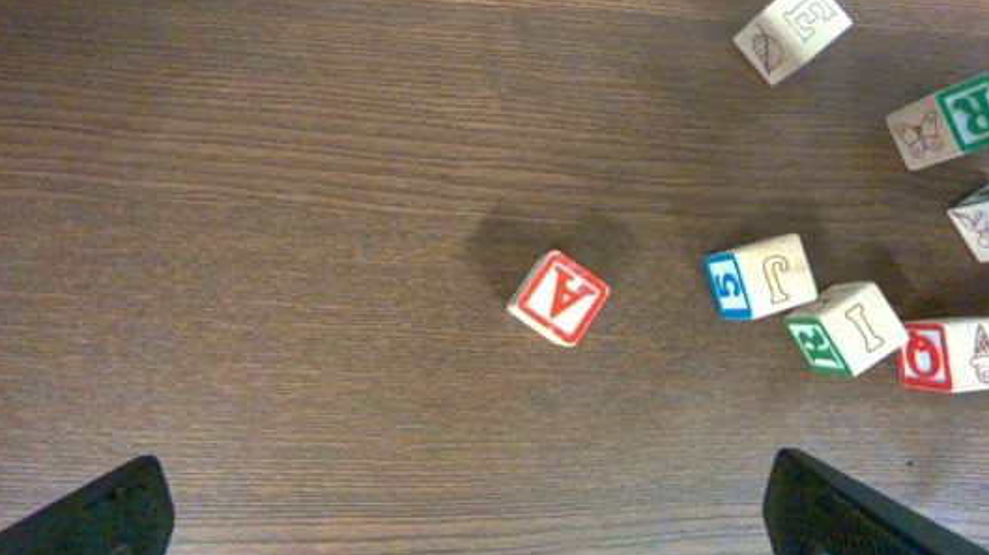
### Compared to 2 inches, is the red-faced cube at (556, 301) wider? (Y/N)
N.

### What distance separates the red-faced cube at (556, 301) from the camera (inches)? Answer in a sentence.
Seen from the camera, the red-faced cube at (556, 301) lies at a depth of 9.9 inches.

